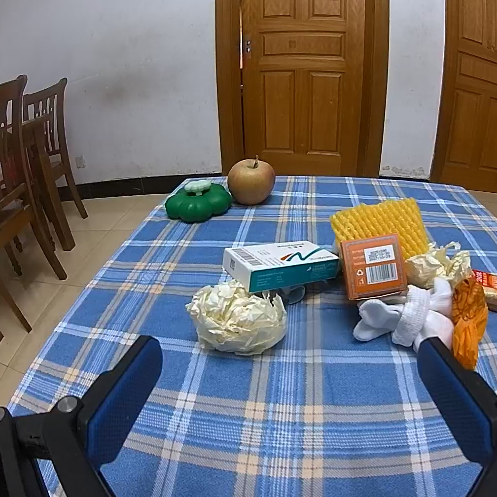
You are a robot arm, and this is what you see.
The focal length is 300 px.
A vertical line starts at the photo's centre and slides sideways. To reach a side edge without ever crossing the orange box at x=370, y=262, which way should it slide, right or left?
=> left
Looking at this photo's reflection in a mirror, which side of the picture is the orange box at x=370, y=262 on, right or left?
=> left
